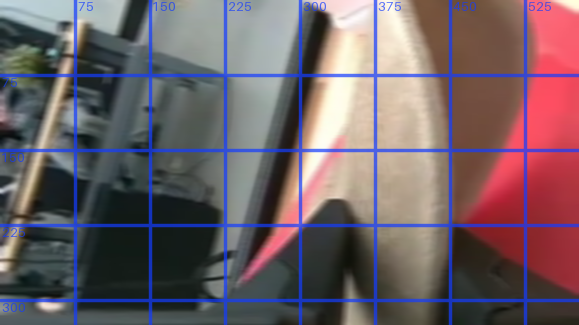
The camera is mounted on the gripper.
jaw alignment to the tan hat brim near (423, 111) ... right 0.5 centimetres, up 3.4 centimetres
